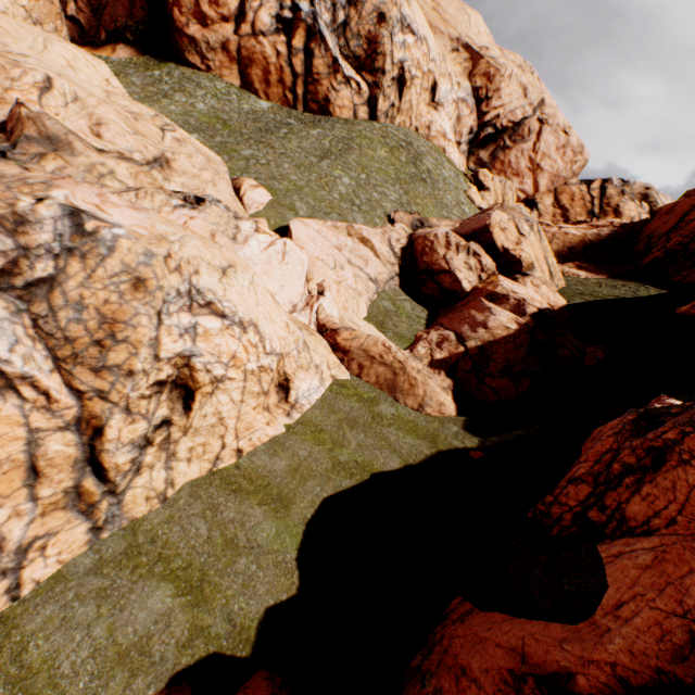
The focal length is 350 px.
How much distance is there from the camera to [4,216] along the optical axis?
319 inches

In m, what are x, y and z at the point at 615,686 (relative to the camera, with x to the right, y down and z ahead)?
(4.34, 5.50, 5.63)

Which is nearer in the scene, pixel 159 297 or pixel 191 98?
pixel 159 297

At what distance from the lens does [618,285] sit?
97.1ft

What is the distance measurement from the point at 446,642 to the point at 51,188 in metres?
15.0

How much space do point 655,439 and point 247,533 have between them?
1105 cm

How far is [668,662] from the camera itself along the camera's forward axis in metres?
5.38

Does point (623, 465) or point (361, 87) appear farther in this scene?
point (361, 87)

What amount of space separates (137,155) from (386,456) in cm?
2118

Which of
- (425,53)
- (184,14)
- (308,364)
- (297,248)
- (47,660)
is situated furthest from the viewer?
(425,53)

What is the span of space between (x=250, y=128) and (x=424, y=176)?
19134mm

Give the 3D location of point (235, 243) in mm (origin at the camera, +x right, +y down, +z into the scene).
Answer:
(-5069, -4677, 15672)

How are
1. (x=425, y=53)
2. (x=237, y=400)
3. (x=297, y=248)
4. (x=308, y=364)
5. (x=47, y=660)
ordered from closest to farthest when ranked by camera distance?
(x=47, y=660)
(x=237, y=400)
(x=308, y=364)
(x=297, y=248)
(x=425, y=53)

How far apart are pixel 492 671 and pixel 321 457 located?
754cm

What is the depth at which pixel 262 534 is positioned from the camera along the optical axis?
10.4 meters

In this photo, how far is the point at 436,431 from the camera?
15078 mm

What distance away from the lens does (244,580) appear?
30.8 ft

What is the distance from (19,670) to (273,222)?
21909 mm

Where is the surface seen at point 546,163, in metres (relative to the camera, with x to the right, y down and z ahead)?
(35.03, -32.36, 61.09)

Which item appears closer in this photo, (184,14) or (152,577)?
(152,577)

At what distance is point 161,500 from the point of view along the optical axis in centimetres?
1042

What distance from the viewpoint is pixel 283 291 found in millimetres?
17562

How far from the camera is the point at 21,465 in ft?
26.0
